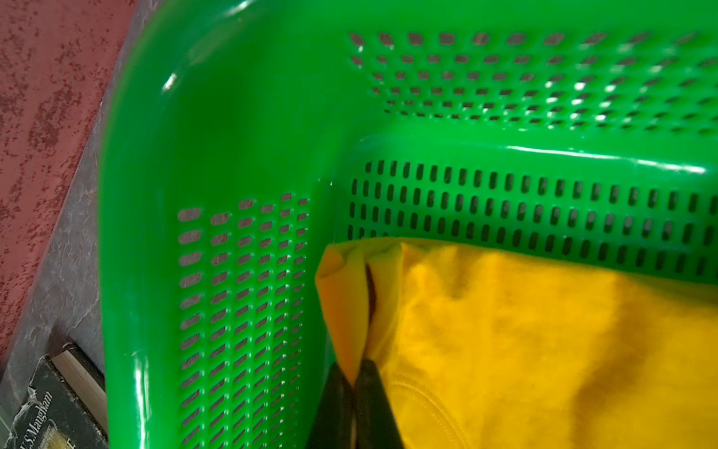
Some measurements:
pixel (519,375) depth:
14.5 cm.
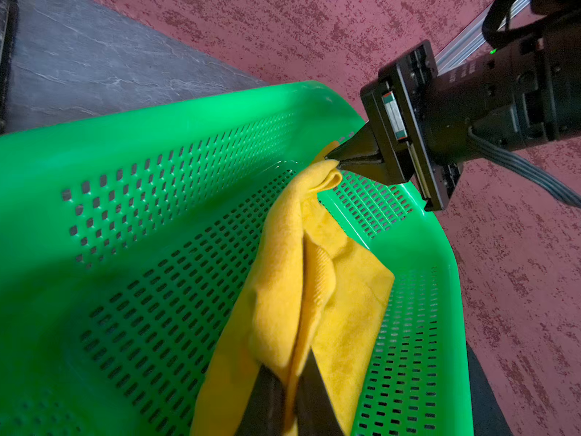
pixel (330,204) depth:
30.5 cm.
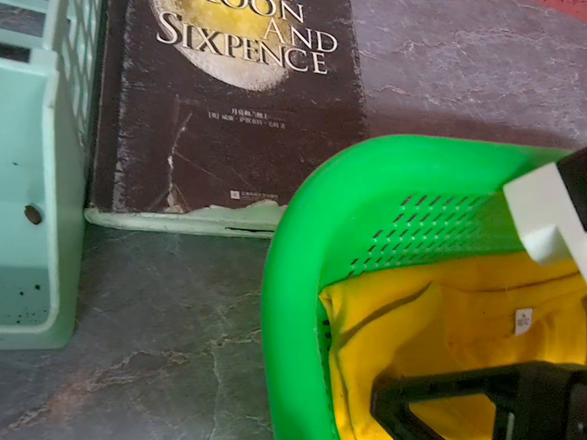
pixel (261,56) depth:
24.8 cm.
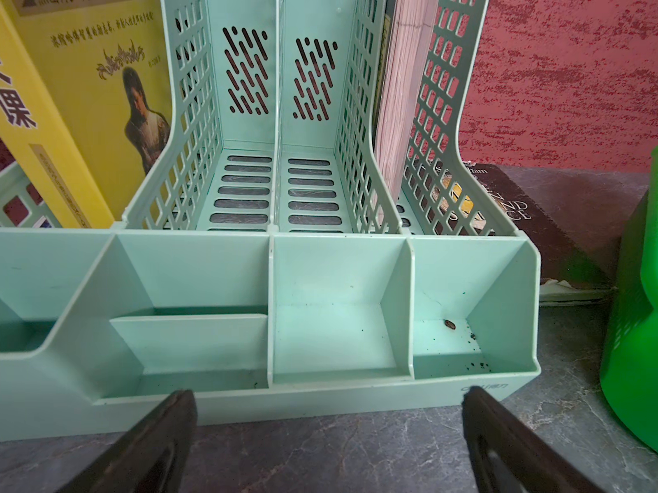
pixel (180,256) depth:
15.4 cm.
